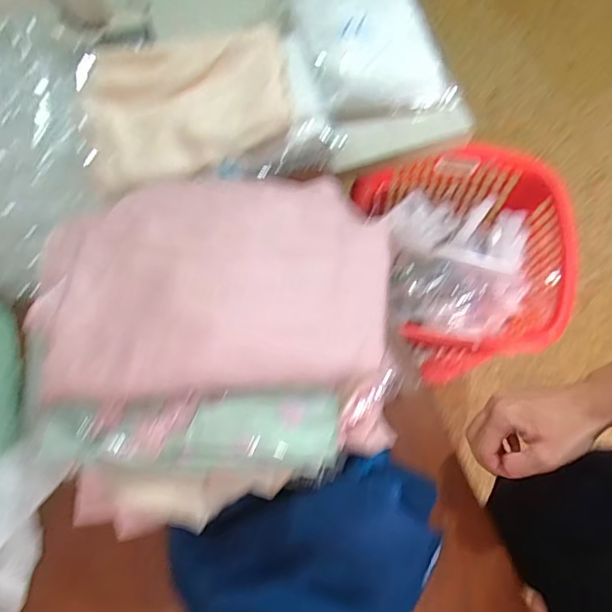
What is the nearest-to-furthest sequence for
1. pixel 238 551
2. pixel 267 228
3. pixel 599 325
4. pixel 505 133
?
pixel 267 228 < pixel 238 551 < pixel 599 325 < pixel 505 133

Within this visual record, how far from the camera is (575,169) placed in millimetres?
1644

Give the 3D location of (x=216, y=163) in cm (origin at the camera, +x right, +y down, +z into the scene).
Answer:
(-12.0, -19.0, 65.4)

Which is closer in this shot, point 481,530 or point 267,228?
point 267,228

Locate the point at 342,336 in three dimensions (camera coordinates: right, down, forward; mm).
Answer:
(30, 25, 407)

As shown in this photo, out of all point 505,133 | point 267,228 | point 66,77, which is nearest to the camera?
point 267,228

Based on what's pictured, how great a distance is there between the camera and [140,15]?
0.863 meters

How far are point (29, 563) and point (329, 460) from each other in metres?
0.348

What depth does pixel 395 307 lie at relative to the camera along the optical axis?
3.397ft

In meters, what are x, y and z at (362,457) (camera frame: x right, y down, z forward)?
(0.062, 0.167, 0.542)

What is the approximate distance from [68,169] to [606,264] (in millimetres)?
1524

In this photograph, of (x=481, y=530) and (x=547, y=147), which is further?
(x=547, y=147)

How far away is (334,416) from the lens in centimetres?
40.4

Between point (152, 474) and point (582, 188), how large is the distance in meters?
1.673

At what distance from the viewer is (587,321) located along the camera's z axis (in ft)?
4.689

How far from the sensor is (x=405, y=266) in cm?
100.0

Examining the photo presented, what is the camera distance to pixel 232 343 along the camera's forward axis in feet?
1.308

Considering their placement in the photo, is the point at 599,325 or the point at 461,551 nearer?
the point at 461,551

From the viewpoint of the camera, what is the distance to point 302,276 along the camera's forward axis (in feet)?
1.431

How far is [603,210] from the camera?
157.8 cm

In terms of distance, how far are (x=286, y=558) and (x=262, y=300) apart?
275mm

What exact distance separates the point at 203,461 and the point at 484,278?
0.761m

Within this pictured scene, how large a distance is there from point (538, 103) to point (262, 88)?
1.522 metres
